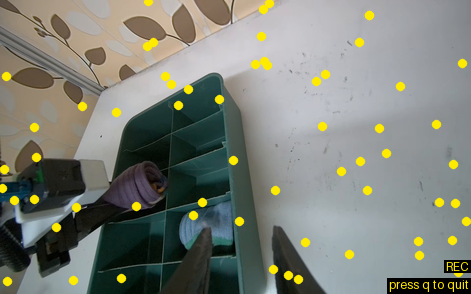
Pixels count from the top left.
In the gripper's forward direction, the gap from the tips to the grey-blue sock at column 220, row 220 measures 0.080 meters.
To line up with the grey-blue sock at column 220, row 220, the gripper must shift left.
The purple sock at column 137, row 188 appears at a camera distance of 0.206 meters.
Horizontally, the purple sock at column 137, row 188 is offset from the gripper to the left.
